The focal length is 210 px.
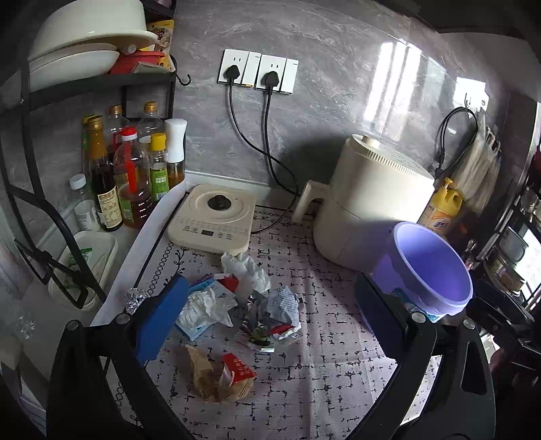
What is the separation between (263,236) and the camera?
47.4cm

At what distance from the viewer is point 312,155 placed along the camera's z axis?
1.699ft

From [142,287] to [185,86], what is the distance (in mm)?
455

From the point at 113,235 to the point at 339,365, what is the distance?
48.2 cm

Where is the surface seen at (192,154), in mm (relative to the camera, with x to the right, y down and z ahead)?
(-210, -167, 517)

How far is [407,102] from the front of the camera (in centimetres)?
40.6

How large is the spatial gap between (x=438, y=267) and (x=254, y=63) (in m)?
0.590

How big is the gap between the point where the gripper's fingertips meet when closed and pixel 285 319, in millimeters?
160

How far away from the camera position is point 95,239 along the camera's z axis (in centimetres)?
31.6

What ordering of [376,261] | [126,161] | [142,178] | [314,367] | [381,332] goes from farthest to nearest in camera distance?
[376,261]
[142,178]
[126,161]
[314,367]
[381,332]

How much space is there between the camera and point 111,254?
0.303 metres

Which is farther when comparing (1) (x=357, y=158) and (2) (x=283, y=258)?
(2) (x=283, y=258)

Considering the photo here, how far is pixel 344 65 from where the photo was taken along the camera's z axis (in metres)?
0.374

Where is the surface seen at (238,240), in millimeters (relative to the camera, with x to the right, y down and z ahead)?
(-61, 46, 403)

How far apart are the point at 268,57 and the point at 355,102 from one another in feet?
0.774

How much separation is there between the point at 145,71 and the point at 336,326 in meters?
0.565

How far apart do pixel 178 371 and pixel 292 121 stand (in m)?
0.545

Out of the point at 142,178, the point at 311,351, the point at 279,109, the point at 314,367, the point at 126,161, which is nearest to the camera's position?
the point at 314,367

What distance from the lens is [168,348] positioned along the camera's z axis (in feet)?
0.754

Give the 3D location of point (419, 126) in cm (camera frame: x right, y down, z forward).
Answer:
(42.6, -26.0, 44.0)

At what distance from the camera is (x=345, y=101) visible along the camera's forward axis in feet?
1.409

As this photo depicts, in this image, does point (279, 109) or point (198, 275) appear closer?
point (198, 275)

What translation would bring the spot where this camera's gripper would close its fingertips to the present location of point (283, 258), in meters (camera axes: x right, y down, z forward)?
(0.028, 0.052, 0.299)

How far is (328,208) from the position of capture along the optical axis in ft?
1.381

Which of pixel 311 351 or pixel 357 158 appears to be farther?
pixel 357 158

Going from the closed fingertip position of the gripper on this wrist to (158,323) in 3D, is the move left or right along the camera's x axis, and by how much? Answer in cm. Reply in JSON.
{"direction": "left", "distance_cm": 4.8}

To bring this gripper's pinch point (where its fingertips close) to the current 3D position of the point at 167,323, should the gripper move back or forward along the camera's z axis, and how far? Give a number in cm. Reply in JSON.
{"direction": "back", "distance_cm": 4.9}
